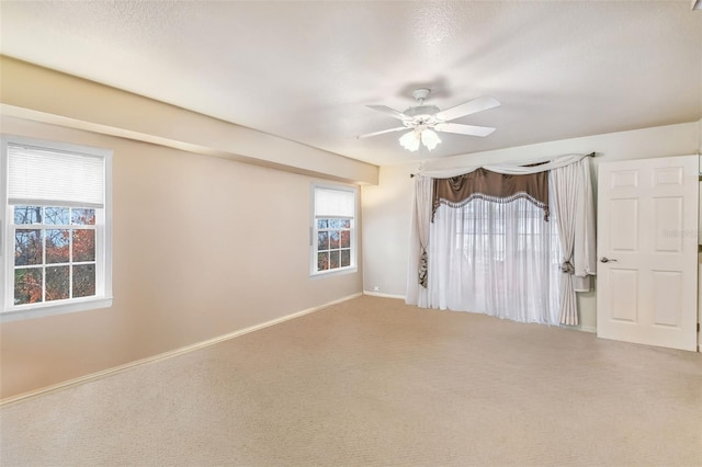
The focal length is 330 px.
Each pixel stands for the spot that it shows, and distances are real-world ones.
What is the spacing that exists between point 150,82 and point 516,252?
4720 mm

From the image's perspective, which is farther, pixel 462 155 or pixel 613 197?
pixel 462 155

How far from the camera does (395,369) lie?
10.1 ft

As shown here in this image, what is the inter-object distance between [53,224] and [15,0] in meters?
1.72

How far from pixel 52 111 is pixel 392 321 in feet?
13.7

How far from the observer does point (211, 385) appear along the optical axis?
2758mm

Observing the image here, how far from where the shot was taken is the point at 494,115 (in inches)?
136

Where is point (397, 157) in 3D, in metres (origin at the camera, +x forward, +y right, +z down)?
(5.45, 0.77, -1.26)

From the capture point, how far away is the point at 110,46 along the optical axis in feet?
7.02

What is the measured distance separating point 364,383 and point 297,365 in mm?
718

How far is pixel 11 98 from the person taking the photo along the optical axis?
2311mm

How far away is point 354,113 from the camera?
3342 mm

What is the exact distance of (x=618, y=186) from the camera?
3.84 m

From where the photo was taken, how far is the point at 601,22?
192 cm

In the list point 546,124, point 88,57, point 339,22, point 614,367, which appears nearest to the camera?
point 339,22

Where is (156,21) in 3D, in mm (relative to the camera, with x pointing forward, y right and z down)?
(1886, -1112, -1212)

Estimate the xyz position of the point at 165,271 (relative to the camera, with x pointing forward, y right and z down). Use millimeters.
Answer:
(3443, -1939, 395)

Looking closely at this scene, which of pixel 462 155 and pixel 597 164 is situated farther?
pixel 462 155

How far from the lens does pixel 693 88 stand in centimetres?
279

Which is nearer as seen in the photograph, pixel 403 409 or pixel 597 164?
pixel 403 409

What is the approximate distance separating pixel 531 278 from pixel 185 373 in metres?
4.35

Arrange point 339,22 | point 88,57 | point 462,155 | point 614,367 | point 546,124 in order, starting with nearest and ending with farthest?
point 339,22, point 88,57, point 614,367, point 546,124, point 462,155

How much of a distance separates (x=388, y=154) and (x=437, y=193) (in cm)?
103
